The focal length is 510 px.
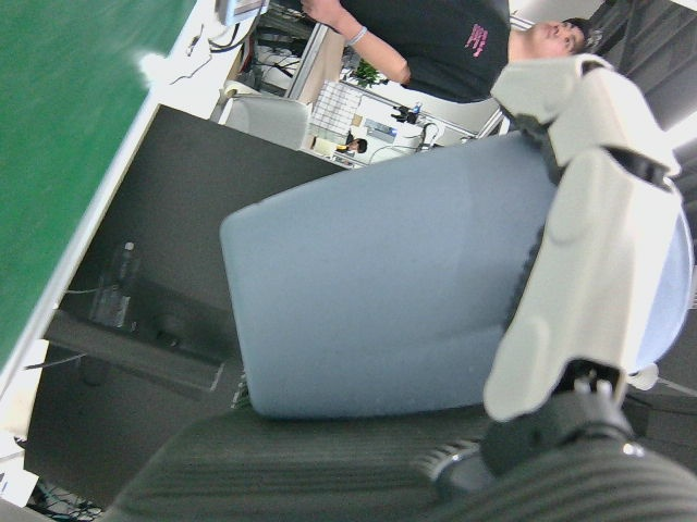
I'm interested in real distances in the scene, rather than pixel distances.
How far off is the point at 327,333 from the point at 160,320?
48.6 centimetres

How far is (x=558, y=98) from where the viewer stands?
0.093 m

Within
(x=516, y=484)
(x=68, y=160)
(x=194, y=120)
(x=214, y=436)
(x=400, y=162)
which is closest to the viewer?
(x=516, y=484)

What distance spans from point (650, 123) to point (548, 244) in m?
0.026

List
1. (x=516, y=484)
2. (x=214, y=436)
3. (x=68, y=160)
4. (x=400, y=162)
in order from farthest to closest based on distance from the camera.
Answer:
1. (x=68, y=160)
2. (x=400, y=162)
3. (x=214, y=436)
4. (x=516, y=484)

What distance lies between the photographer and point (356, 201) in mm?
109

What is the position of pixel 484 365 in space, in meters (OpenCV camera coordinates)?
(0.027, 0.021, 0.103)

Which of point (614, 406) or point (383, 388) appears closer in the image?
point (614, 406)

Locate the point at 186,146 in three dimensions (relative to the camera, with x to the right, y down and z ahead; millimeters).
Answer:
(-179, -130, 554)

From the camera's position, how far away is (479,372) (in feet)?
0.339

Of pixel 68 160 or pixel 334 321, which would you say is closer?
pixel 334 321

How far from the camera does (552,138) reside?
0.293ft

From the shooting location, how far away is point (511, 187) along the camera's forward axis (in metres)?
0.106

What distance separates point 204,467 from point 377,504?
28 millimetres

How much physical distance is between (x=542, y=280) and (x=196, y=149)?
0.533m

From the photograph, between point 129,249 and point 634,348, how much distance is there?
1.807ft

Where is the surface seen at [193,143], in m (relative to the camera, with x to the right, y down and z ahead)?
(-0.173, -0.135, 0.557)

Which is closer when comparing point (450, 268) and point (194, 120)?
point (450, 268)

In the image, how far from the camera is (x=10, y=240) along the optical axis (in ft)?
0.765

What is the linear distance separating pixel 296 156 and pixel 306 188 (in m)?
0.464

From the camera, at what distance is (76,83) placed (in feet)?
0.768

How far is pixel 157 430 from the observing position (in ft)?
1.828

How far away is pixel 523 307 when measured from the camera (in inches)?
3.12
